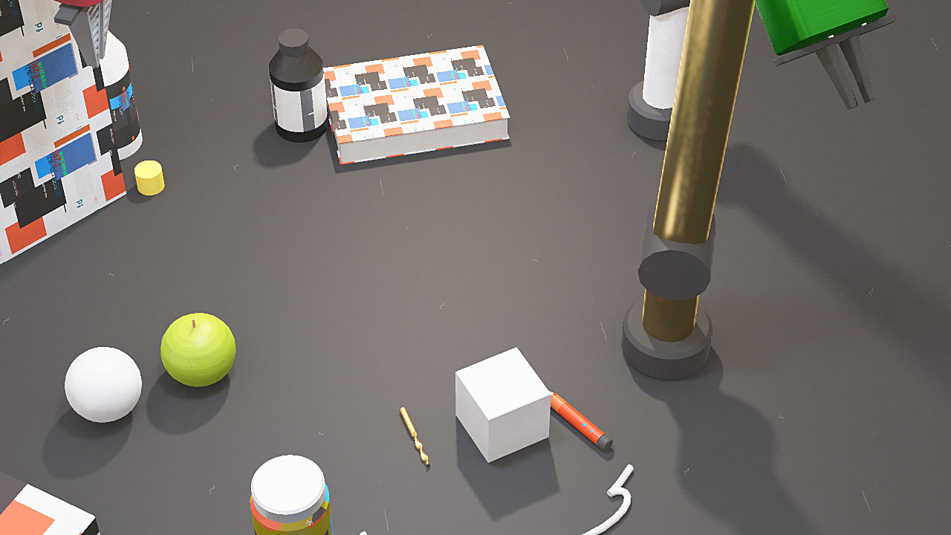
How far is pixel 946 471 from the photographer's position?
4.850 feet

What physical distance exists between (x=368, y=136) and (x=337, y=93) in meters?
0.076

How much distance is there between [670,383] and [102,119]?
1.973 ft

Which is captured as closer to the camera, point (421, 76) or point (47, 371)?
point (47, 371)

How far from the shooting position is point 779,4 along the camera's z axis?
1.377 meters

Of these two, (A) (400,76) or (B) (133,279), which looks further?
(A) (400,76)

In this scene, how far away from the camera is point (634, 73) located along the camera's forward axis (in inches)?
73.04

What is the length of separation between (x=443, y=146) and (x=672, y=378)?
38.3cm

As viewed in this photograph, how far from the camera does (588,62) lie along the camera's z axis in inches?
73.56

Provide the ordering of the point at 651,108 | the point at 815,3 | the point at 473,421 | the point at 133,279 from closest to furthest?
the point at 815,3 < the point at 473,421 < the point at 133,279 < the point at 651,108

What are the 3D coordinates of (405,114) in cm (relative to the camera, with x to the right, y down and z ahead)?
(-7.3, -15.9, 176.1)

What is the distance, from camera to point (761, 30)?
1908 millimetres

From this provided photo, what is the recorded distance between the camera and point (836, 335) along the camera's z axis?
1588 mm

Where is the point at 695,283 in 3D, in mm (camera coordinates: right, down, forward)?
(190, 14, 1461)

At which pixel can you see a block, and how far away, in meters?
(502, 404), 1.451 meters

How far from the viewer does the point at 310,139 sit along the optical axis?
5.822 feet

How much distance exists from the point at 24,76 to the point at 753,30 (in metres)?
0.817

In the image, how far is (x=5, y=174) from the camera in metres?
1.590
